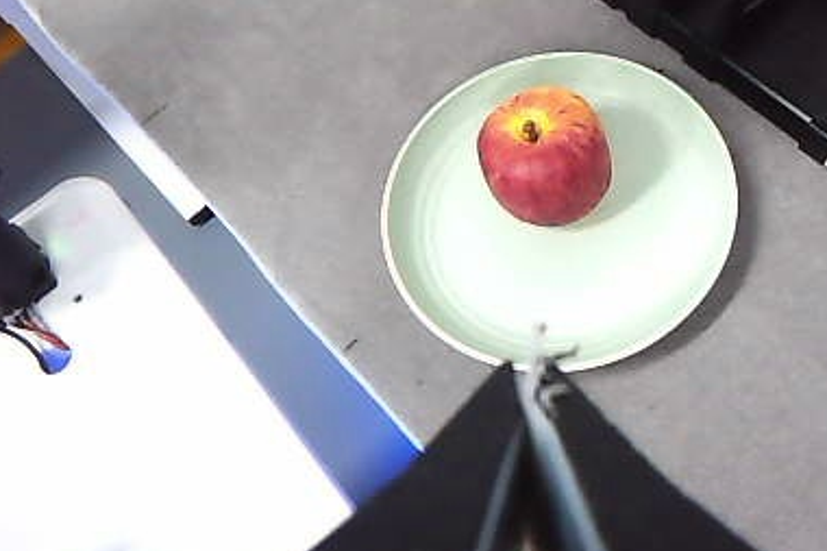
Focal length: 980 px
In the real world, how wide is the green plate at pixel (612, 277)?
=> 20.0 cm
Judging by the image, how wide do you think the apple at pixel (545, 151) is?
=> 6.7 cm
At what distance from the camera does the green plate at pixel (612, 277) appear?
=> 54.5 cm
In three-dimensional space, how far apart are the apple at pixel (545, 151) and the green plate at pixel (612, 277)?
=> 8.8 cm
